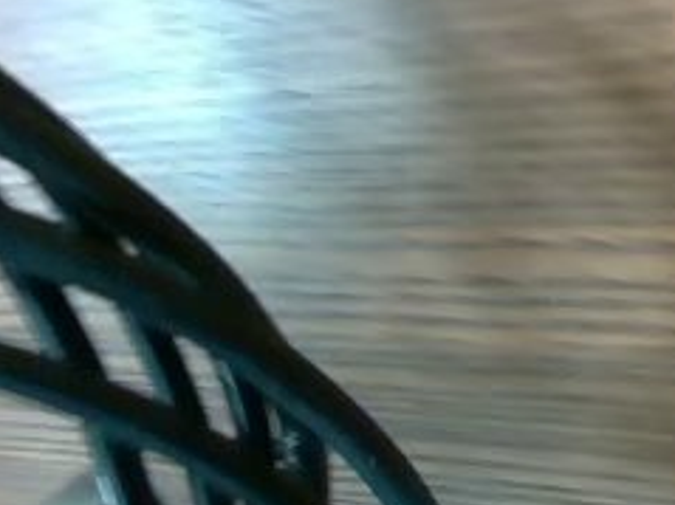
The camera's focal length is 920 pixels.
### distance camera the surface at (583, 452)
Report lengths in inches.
4.9 in or so.

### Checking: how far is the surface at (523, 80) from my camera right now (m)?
Depth: 0.125 m.

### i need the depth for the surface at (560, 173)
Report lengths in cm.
About 12.3 cm.

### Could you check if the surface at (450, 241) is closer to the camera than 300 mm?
Yes.

